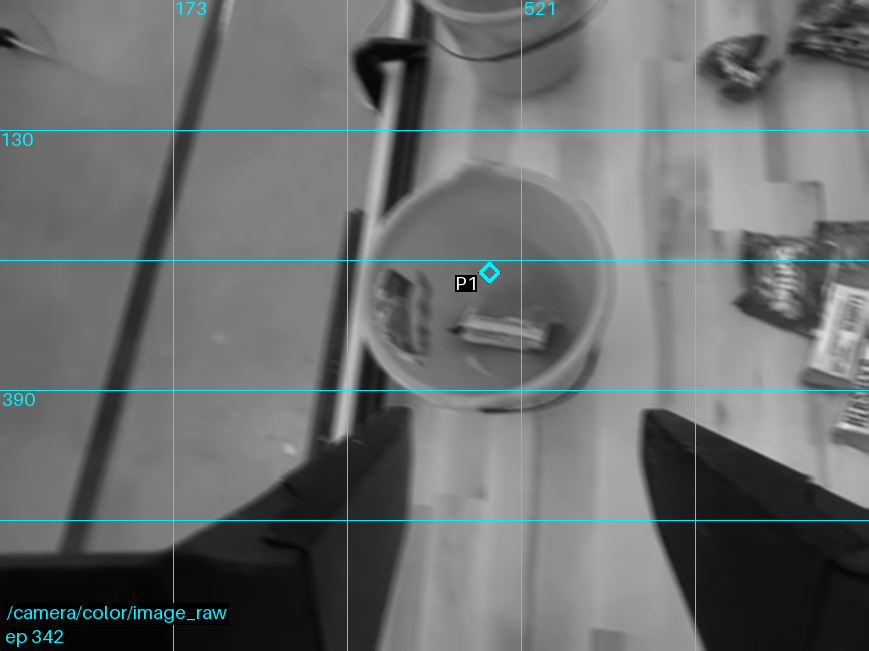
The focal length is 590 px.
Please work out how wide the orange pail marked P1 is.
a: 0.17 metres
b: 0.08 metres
a
